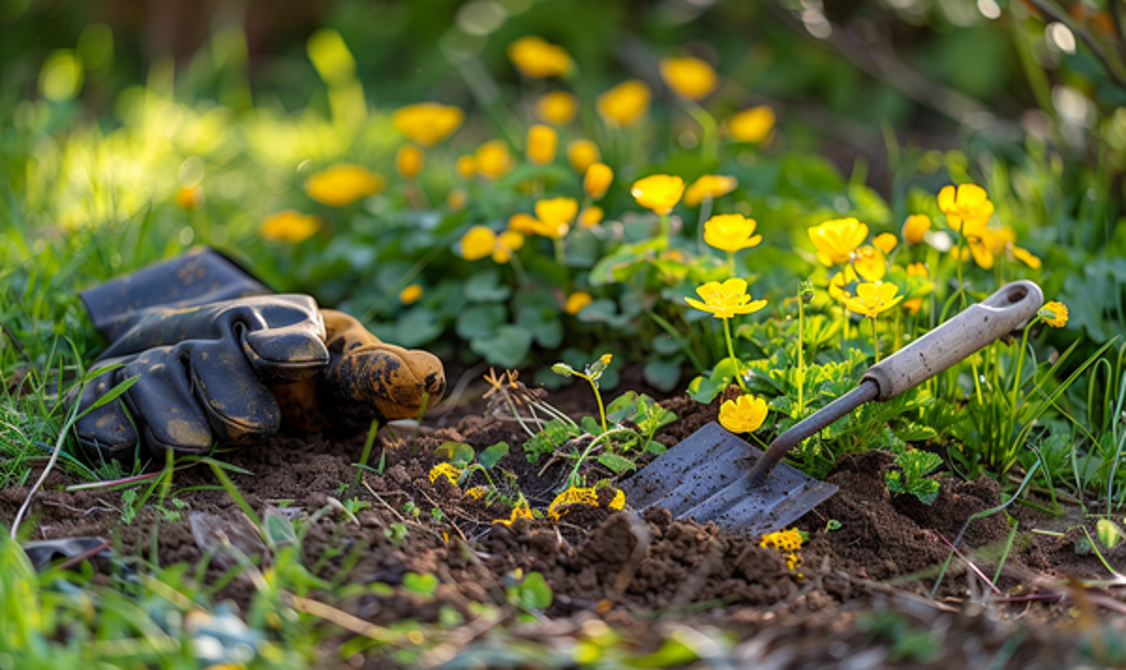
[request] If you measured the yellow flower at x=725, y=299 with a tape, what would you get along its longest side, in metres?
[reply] about 0.044m
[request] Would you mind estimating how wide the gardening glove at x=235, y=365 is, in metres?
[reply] about 0.099m
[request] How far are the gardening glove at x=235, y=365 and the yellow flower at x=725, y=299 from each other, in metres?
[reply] about 0.278m
